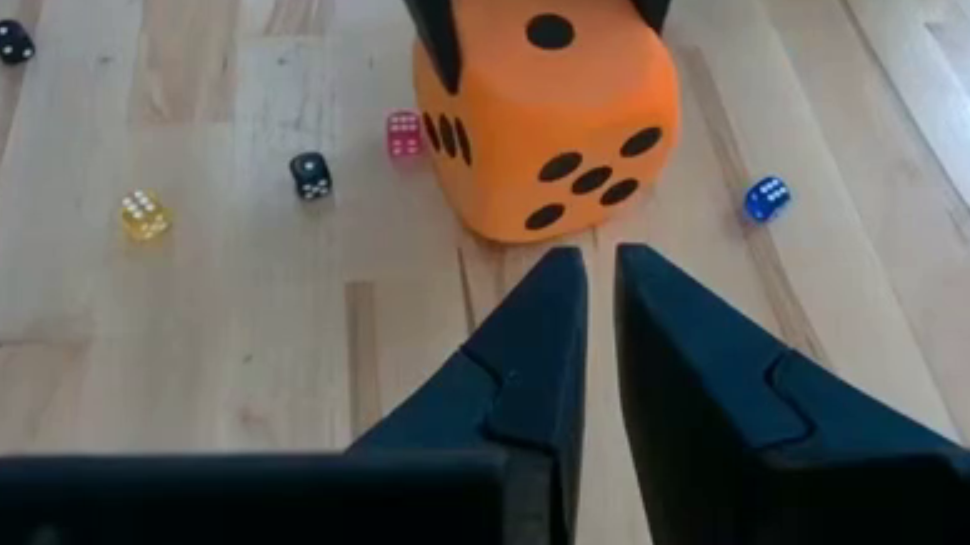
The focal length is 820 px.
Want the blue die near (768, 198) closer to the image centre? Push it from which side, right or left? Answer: right
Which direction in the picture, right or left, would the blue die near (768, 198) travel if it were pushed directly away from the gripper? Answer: right
